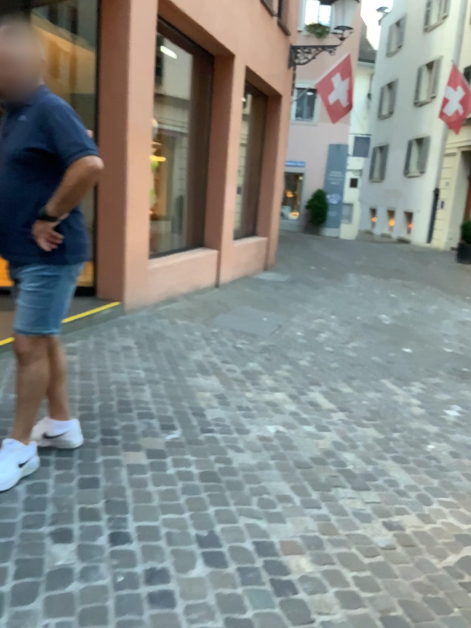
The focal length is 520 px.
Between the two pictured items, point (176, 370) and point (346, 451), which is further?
point (176, 370)

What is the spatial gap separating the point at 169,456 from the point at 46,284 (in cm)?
98

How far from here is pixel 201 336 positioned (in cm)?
459

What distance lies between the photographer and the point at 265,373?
3.96 metres

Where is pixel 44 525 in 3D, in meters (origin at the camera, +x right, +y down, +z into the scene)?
(-0.66, 0.76, 1.83)

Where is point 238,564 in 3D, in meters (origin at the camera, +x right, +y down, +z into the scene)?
(0.01, 0.88, 1.79)

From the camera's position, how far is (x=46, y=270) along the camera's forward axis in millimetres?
2041

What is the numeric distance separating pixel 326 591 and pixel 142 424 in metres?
1.32

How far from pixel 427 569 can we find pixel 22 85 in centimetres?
234

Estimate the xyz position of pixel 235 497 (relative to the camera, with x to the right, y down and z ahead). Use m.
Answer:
(0.00, 0.80, 2.20)

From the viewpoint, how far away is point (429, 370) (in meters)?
4.66

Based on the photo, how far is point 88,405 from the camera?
2.89 m

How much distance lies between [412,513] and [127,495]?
1269mm

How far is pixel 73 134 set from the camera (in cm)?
196

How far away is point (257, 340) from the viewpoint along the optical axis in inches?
187

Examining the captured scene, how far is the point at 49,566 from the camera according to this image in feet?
5.35

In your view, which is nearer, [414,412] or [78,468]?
[78,468]

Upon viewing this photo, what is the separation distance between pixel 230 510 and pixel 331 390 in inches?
75.2

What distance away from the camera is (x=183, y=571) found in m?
1.71

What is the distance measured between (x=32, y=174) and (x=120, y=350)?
6.74ft

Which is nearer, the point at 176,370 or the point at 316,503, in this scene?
the point at 316,503

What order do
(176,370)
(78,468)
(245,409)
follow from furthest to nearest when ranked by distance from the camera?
(176,370) > (245,409) > (78,468)

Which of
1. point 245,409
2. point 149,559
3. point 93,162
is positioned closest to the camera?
point 149,559
